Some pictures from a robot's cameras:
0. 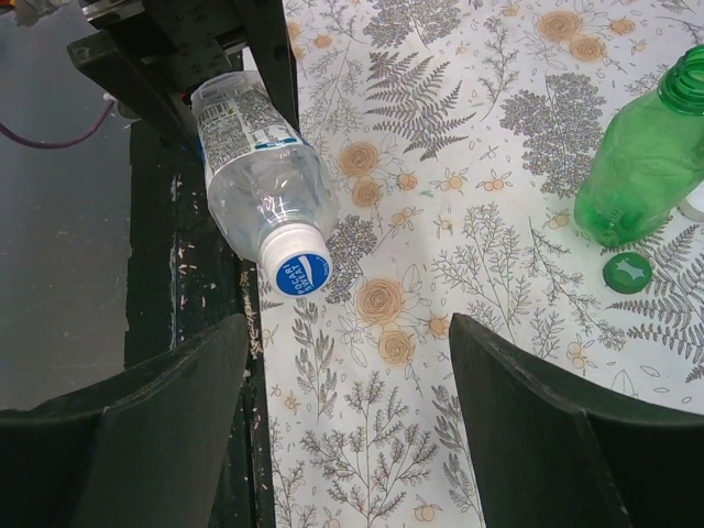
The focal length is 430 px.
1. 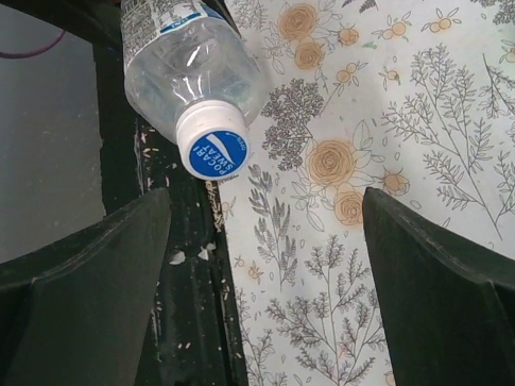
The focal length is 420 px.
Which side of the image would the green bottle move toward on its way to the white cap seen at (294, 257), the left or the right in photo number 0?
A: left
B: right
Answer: A
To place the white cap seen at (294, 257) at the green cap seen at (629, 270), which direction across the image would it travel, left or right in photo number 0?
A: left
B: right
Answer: B
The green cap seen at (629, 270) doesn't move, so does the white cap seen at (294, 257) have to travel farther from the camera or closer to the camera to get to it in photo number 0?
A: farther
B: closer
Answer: A
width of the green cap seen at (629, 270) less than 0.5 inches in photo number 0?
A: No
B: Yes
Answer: A
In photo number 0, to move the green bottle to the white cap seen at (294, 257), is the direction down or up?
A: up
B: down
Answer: B
